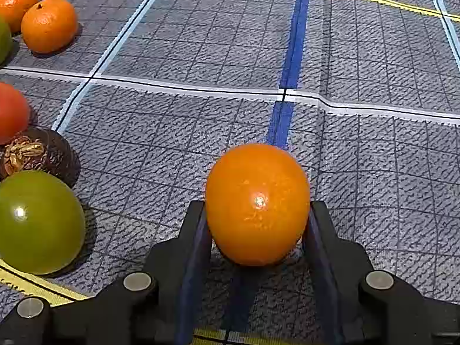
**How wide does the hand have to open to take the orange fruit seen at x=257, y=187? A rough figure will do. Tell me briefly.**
Something like 3 cm.

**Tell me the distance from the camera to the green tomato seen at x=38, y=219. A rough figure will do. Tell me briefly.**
The green tomato seen at x=38, y=219 sits about 10 cm away.

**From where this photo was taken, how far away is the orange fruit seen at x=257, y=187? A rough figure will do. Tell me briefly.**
Roughly 10 cm.

